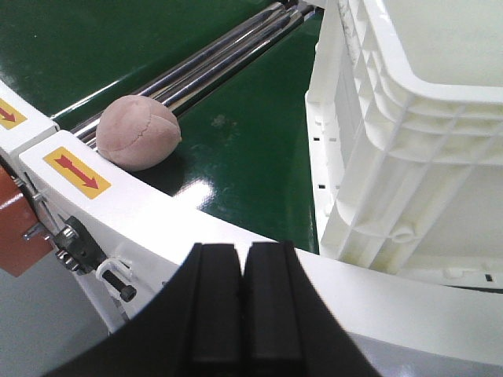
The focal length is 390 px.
The physical width of the dusty pink ball comes out to 81 millimetres.
Between the metal rods and the dusty pink ball, the object deeper in the scene is the metal rods.
